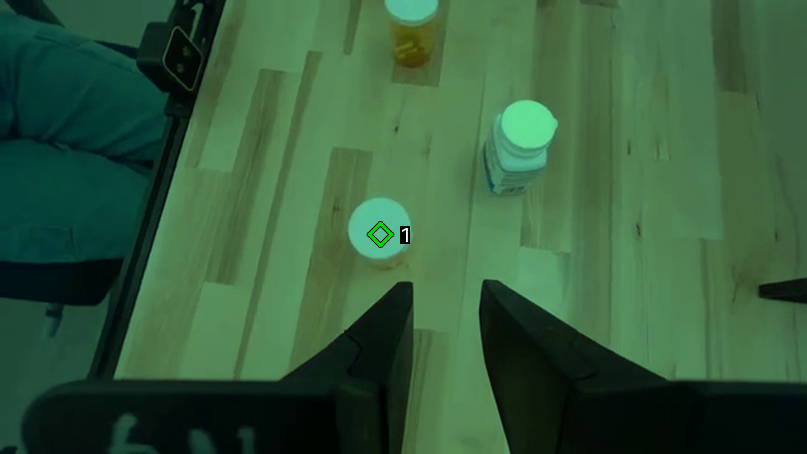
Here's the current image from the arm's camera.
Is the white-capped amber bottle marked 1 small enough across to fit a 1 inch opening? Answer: no
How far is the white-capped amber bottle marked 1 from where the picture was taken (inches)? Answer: 11.5 inches, roughly.
